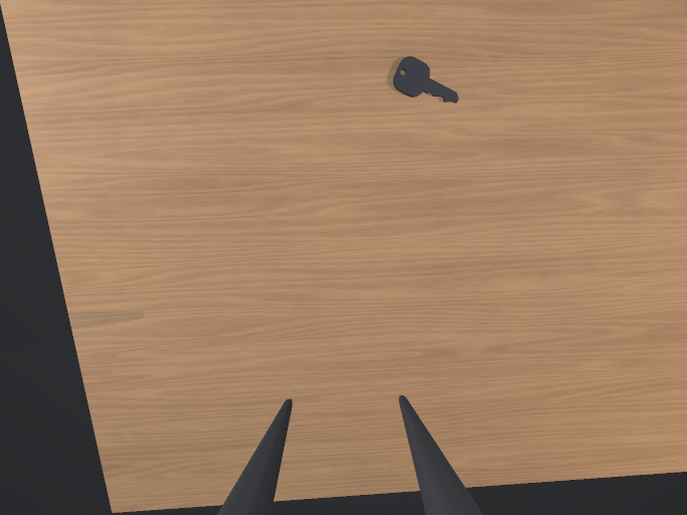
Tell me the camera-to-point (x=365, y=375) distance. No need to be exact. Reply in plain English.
Measured from the camera, point (x=365, y=375) is 0.26 m away.
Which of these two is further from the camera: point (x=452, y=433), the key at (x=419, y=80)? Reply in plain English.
Of the pair point (x=452, y=433) and the key at (x=419, y=80), the one farther out is point (x=452, y=433).
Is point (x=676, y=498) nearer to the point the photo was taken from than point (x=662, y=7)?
no
